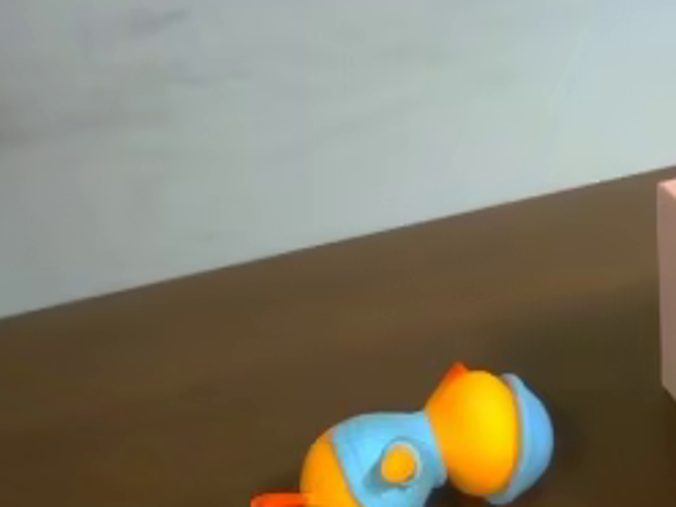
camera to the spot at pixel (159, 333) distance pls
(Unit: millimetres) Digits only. 565
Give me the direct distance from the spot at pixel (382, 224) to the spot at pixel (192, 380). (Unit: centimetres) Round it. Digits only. 20
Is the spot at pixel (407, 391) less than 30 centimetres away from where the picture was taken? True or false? False.
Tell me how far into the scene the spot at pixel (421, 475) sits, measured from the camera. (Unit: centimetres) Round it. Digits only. 33
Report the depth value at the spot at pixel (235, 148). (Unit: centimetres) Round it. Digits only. 61
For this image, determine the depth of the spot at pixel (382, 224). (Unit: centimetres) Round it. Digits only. 64
